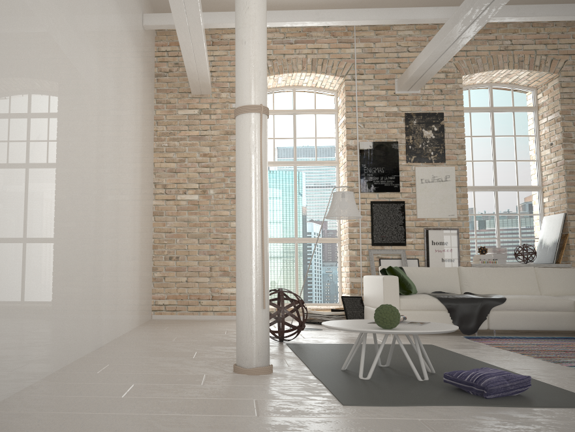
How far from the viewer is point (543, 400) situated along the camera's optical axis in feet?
11.3

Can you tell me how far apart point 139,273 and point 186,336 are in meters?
1.64

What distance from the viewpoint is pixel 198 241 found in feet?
29.0

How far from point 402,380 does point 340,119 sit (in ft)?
20.8

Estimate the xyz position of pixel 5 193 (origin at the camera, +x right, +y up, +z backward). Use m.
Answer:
(-1.56, 0.13, -3.05)

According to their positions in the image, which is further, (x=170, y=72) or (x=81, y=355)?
(x=170, y=72)

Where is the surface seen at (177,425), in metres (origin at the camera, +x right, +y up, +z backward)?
(-0.51, -0.96, -2.64)

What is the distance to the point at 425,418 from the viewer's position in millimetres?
2964

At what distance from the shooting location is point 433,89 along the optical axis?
9.39 meters

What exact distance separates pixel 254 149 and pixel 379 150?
17.3ft

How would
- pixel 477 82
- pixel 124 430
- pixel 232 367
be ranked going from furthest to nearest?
pixel 477 82
pixel 232 367
pixel 124 430

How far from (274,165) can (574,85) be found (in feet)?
15.3

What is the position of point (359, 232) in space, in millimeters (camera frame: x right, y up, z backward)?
(1074, -245, -9058)

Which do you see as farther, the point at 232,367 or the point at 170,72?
the point at 170,72

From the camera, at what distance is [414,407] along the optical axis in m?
3.20

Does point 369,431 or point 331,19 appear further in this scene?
point 331,19

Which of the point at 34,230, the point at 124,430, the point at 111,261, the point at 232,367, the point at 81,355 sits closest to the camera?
the point at 124,430

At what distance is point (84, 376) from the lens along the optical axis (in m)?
3.78

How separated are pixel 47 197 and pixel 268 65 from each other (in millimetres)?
6023

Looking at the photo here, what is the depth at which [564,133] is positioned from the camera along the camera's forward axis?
9.48m

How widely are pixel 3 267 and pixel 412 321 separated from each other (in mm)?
2884

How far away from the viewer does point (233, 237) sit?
8886mm

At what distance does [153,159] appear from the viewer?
29.2 feet
